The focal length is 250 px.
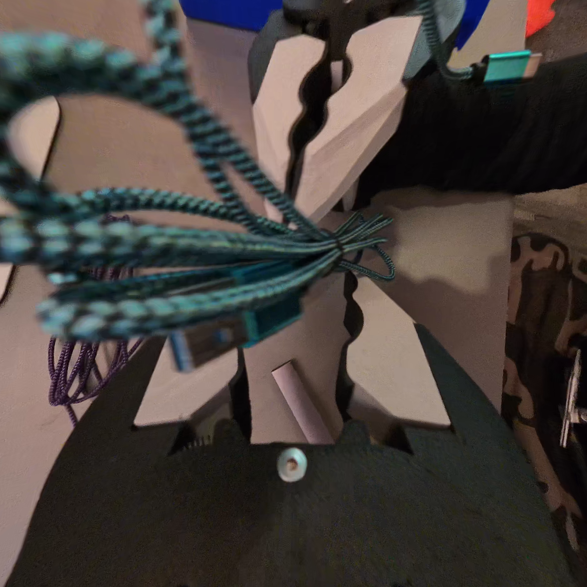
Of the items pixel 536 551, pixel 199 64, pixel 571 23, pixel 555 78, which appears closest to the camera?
pixel 536 551

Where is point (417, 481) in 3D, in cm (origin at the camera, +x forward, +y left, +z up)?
(4.7, -2.3, -3.6)

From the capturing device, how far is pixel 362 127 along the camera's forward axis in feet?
0.27

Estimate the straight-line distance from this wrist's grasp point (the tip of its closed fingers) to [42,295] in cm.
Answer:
23.6

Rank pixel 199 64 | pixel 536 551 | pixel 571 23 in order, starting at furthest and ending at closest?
pixel 571 23, pixel 199 64, pixel 536 551

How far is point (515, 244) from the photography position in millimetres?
313

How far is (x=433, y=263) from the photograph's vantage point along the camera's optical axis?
0.25 metres

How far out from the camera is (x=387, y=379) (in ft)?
0.23

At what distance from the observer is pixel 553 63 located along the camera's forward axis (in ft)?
0.65

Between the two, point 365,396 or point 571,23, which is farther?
point 571,23

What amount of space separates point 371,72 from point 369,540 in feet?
0.43

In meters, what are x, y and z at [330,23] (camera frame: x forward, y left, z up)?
(0.112, -0.017, 0.123)

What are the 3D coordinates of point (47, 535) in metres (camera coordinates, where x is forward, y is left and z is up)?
(0.043, 0.043, -0.043)

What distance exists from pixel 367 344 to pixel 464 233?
24.6 cm

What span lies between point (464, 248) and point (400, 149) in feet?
0.42

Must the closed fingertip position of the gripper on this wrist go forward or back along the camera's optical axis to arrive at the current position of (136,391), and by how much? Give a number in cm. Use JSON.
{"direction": "back", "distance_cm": 8.4}

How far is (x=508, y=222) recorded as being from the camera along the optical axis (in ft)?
0.86

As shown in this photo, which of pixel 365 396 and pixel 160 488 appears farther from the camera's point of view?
pixel 365 396

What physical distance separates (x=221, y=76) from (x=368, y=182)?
19.8 centimetres

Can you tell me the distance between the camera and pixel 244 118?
253mm

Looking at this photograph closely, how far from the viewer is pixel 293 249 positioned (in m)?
0.07

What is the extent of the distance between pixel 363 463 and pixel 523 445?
1.145ft

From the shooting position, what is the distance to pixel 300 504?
0.04 metres

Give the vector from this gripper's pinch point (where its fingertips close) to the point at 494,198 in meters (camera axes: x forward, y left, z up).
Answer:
(0.111, -0.214, 0.085)

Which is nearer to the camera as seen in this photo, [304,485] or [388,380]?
[304,485]

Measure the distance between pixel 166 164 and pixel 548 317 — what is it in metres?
0.45

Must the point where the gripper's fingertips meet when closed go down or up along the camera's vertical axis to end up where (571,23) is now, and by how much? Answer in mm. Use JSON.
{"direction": "up", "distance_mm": 1257}
